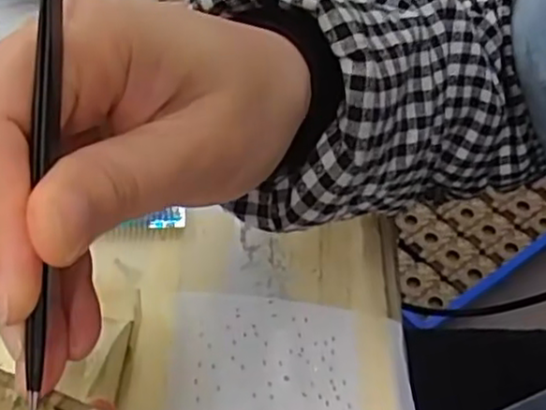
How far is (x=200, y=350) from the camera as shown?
1.038ft

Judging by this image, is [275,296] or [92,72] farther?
[275,296]

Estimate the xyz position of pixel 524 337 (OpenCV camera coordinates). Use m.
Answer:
(0.199, 0.105, 0.567)

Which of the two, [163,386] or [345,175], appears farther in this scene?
[163,386]

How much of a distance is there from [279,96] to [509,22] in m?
0.192

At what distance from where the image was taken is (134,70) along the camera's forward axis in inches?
6.41

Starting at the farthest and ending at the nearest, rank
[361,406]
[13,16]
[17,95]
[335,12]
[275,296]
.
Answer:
[13,16], [275,296], [361,406], [335,12], [17,95]

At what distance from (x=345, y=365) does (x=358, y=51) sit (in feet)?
0.510

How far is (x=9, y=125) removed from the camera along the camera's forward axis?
5.41 inches

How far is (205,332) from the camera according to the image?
32.2 cm

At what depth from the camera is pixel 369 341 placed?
325 mm

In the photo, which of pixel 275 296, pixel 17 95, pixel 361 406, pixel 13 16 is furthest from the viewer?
pixel 13 16

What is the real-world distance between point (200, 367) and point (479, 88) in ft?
0.586

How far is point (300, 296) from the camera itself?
33.9 centimetres

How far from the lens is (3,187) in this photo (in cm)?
13.7

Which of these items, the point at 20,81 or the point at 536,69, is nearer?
the point at 20,81

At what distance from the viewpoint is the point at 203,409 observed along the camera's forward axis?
0.299 meters

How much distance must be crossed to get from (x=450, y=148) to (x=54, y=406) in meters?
0.233

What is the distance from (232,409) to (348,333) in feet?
0.215

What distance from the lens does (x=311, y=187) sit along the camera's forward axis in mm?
239

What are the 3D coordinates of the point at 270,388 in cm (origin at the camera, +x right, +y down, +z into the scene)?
(-0.1, 8.1, 30.7)

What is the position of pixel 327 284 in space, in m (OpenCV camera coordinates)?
(0.026, 0.039, 0.342)

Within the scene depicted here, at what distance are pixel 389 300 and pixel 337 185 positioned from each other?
12.2cm
